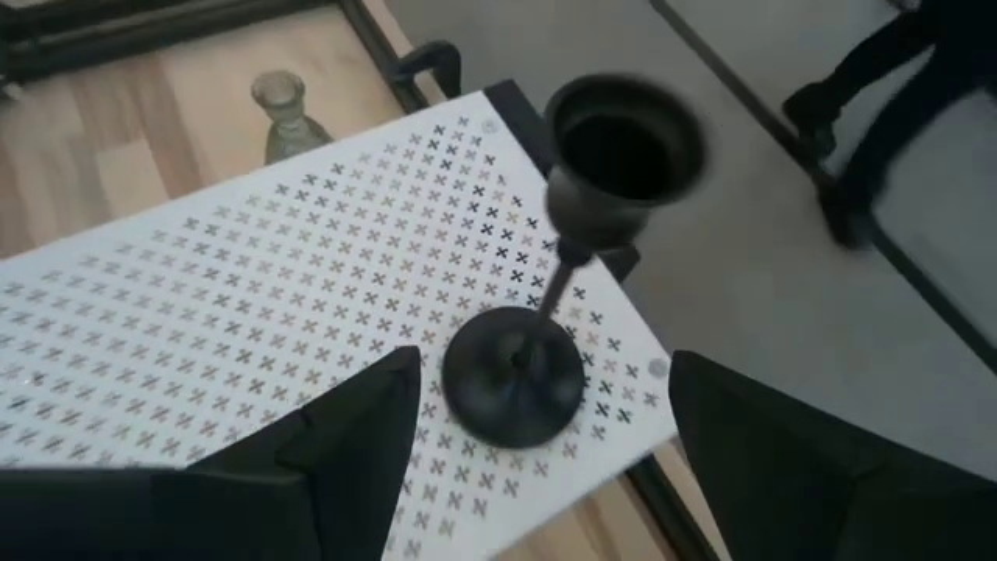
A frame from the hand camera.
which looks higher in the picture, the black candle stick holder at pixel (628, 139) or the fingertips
the black candle stick holder at pixel (628, 139)
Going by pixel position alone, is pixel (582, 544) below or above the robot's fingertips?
below
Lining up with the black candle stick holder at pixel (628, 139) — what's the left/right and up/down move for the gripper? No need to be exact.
right: 15 millimeters and up: 47 millimeters
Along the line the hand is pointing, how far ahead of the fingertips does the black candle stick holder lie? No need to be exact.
about 9 millimeters
